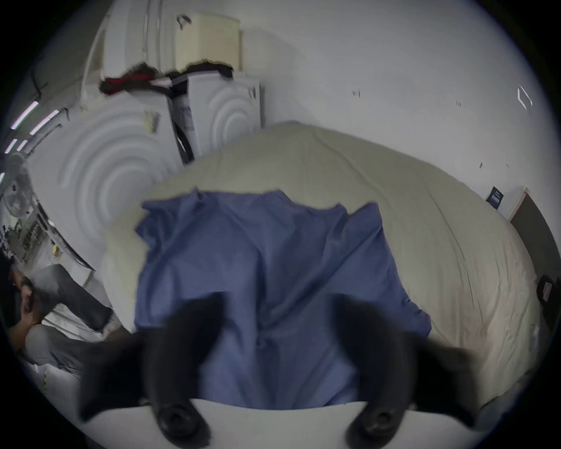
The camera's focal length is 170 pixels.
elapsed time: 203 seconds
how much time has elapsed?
203 seconds have elapsed.

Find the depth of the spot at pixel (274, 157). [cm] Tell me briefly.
Its depth is about 50.6 cm.

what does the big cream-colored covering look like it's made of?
it looks like it's made of fabric.

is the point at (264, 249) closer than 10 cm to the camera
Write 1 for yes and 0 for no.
0

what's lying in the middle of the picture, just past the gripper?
a piece of blue cloth

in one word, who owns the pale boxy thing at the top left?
unknown

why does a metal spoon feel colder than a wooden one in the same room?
metal conducts heat away from your hand faster than wood does.

